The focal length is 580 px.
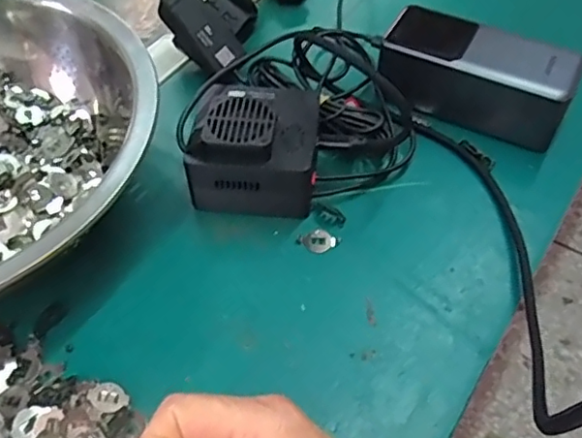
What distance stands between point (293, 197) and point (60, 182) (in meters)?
0.139

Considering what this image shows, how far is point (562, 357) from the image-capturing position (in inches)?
44.00

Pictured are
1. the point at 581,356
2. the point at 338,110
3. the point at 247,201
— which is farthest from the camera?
the point at 581,356

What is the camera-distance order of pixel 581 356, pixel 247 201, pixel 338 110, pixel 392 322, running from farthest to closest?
pixel 581 356, pixel 338 110, pixel 247 201, pixel 392 322

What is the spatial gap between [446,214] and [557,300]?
944 mm

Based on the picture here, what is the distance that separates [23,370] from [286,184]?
175 mm

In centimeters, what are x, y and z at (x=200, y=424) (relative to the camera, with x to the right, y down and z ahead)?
(-3.5, 7.9, 22.1)

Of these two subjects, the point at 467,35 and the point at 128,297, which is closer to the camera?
the point at 128,297

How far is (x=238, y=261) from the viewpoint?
35.0 centimetres

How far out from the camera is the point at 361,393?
298 millimetres

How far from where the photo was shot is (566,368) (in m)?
1.109

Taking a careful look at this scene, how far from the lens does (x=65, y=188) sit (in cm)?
34.5

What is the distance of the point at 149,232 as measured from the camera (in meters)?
0.368

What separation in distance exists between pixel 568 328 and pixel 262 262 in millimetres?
1017

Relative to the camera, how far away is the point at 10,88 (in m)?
0.413

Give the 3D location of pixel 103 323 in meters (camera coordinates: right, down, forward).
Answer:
(-0.107, 0.059, 0.328)

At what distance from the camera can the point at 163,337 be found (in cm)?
32.2

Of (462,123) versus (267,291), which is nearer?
(267,291)

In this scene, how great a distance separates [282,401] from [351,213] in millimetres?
166

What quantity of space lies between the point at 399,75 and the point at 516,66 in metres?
0.077

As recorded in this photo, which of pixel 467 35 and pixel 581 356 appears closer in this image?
pixel 467 35

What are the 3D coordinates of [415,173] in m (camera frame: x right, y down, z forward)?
(0.084, -0.030, 0.389)

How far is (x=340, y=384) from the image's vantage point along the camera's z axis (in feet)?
0.987
